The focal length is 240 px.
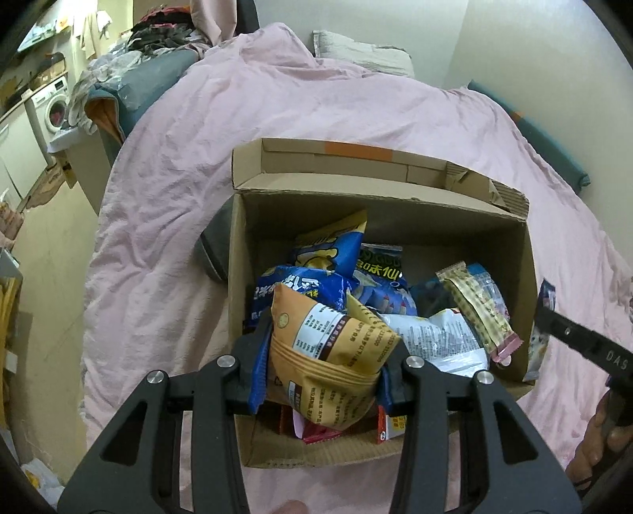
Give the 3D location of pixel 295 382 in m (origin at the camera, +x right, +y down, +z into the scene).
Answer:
(-0.009, 0.050, 0.085)

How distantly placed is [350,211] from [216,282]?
0.556ft

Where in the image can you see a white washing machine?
[54, 106]

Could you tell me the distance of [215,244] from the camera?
10.18 inches

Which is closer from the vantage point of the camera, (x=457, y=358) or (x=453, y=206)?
(x=457, y=358)

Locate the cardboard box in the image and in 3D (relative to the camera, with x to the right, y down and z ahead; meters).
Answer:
(395, 206), at (0.057, -0.035, 0.172)

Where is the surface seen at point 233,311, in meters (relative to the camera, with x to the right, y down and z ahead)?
(-0.048, 0.033, 0.132)

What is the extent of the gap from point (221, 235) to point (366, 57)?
1.378 m

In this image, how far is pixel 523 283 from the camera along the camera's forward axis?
191 mm

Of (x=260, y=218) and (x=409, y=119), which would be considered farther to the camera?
(x=409, y=119)

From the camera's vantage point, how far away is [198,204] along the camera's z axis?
0.324 meters

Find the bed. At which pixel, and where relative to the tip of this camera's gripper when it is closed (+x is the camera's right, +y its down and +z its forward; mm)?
(316, 110), offset (-3, -416, 441)

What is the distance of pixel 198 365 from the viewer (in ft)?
0.674

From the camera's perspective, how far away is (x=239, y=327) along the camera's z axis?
0.465 ft

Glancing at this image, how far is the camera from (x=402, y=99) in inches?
27.14

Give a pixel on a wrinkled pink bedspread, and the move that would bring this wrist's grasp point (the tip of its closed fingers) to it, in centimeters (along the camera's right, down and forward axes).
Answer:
(276, 131), offset (-8.1, -27.7, 30.4)

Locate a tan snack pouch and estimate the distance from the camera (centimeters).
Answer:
(332,351), 8.3 centimeters

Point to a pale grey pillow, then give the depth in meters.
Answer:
(362,59), 1.008 meters

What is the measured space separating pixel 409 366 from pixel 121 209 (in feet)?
1.141

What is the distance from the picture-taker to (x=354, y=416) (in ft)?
0.278

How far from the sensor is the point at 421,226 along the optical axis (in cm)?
21.3

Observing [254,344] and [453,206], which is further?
[453,206]

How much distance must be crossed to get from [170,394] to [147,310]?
212 millimetres
